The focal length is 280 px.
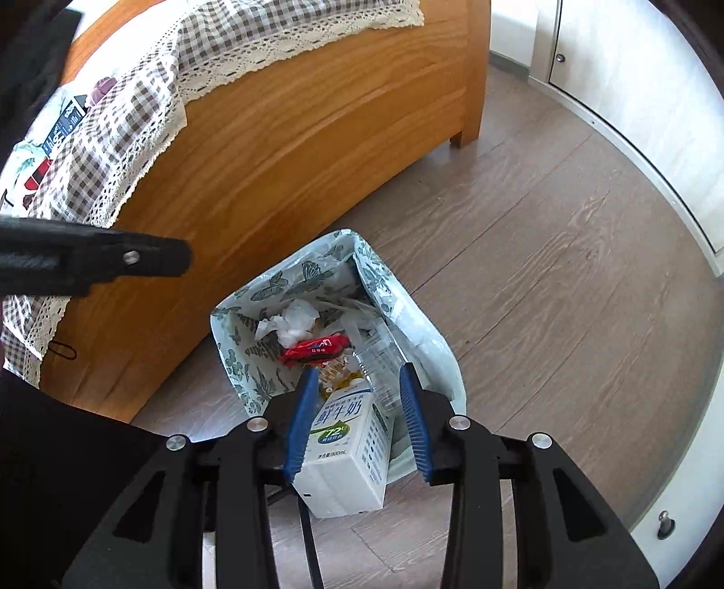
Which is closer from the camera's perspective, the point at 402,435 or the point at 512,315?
the point at 402,435

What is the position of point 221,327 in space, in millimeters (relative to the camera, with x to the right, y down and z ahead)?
(-170, 33, 313)

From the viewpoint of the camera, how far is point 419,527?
0.362 meters

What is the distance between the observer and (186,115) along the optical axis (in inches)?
7.35

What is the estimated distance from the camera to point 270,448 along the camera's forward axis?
7.1 centimetres

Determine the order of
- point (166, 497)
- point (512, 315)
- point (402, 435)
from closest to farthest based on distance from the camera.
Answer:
1. point (166, 497)
2. point (402, 435)
3. point (512, 315)

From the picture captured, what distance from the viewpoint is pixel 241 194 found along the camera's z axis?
31.8cm

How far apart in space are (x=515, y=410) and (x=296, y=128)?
0.532 metres

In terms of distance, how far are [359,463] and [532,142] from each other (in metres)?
0.777

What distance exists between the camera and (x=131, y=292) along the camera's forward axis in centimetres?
28.8

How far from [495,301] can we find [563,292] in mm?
150

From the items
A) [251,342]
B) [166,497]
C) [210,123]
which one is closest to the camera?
[166,497]

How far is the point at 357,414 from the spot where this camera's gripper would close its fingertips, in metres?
0.170

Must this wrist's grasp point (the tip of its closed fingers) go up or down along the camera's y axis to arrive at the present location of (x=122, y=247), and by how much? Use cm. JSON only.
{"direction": "up", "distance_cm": 5.7}

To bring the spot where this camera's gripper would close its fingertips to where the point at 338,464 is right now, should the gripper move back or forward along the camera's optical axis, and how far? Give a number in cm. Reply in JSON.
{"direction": "forward", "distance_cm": 7.2}

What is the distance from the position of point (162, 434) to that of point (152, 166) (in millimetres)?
641

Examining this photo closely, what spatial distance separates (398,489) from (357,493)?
0.847ft

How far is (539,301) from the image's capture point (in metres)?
0.434

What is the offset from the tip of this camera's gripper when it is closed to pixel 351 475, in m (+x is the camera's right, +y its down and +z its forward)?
(-0.008, 0.108, 0.071)

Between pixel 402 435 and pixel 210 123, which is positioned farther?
pixel 402 435

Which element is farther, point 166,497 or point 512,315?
point 512,315

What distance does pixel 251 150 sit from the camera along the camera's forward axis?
10.84 inches

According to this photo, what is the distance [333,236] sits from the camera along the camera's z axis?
300mm

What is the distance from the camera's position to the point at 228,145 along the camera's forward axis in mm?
249

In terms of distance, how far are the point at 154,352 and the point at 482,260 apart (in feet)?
2.077

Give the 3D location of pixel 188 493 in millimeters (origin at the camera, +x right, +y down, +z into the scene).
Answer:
(-45, 51, 50)

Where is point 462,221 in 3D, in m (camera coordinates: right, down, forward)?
(0.203, -0.157, 0.511)
